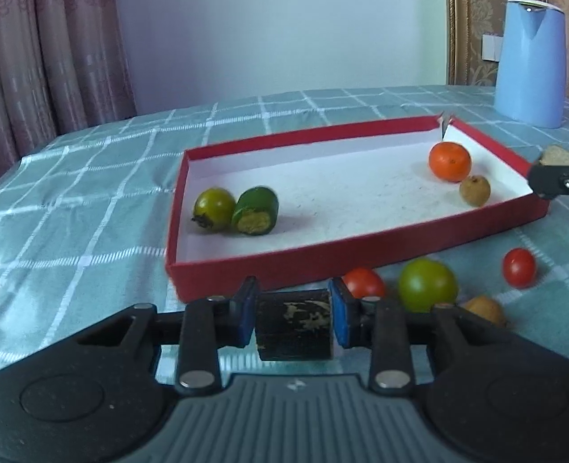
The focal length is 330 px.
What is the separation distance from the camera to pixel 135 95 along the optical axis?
3.983 feet

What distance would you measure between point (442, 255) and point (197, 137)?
1.227ft

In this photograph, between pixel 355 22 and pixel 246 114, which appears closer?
pixel 246 114

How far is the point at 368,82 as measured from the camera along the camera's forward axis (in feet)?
3.558

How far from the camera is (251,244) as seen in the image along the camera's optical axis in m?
0.247

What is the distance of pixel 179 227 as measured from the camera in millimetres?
264

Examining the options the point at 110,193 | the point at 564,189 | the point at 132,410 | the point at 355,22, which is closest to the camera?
the point at 132,410

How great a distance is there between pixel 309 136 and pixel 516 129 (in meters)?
0.365

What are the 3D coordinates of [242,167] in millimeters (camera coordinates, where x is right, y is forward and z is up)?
(-46, 350, 67)

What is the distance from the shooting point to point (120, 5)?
3.227 feet

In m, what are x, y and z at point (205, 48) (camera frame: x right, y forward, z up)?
(-0.302, 1.081, 0.672)

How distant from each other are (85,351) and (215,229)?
0.192 meters

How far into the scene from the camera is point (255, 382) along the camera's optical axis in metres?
0.063

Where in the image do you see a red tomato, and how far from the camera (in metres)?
(518, 268), 0.176 metres

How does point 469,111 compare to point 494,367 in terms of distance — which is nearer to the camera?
point 494,367

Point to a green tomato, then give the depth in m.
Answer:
(427, 284), 0.166 m

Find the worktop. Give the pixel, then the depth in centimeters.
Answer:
(81, 197), 34.2 centimeters

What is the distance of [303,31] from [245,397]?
3.932ft

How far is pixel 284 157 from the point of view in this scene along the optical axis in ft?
1.163

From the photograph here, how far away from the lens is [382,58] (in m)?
1.024
